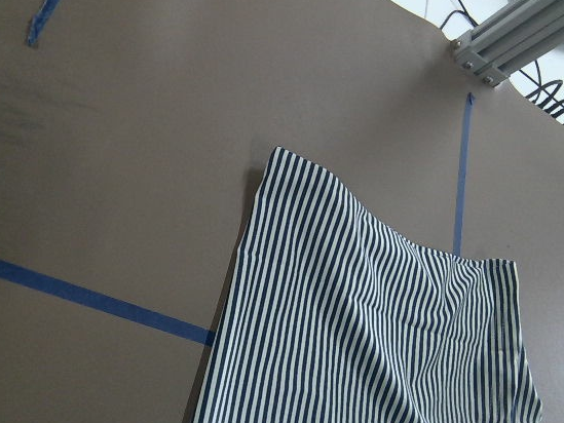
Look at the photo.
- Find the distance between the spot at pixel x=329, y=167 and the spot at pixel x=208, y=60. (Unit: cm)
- 13.4 centimeters
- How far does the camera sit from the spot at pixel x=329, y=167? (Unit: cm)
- 41.8 centimeters
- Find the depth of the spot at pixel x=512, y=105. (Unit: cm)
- 59.4 centimeters
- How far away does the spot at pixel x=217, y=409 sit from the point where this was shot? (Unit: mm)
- 307 millimeters
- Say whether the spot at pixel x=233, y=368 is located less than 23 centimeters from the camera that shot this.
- no
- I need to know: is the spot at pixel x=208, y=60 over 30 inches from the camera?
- no
